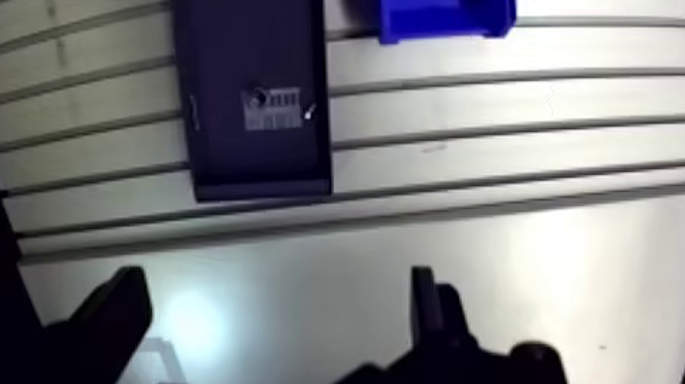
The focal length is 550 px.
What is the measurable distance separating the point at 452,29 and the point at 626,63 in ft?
0.609

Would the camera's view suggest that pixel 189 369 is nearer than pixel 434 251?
No

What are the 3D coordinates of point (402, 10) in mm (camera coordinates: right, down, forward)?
(50, -154, 443)

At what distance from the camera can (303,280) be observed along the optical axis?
53.5 centimetres

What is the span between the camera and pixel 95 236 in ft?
1.733

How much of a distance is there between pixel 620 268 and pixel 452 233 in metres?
0.198

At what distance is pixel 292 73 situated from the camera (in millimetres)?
462

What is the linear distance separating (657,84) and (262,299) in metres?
0.453

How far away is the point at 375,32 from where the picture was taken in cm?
46.2

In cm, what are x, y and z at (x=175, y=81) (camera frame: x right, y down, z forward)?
(-15.1, -10.0, 47.1)

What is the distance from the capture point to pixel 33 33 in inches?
17.67

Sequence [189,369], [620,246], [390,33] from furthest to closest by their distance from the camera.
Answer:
[189,369]
[620,246]
[390,33]

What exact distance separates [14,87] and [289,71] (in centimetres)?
28.3

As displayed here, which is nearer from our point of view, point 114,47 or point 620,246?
point 114,47

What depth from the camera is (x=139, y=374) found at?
0.581 meters

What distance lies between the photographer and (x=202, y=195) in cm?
48.0

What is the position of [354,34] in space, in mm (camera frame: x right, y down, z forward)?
(10, -137, 461)

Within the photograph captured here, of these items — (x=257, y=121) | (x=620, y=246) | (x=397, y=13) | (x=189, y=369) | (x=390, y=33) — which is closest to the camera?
(x=390, y=33)

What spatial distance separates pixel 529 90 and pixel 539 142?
0.053 meters

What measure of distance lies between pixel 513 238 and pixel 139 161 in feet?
1.218

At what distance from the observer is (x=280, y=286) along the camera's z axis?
0.537 m

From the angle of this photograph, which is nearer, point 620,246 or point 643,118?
point 643,118

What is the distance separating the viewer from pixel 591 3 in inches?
17.26
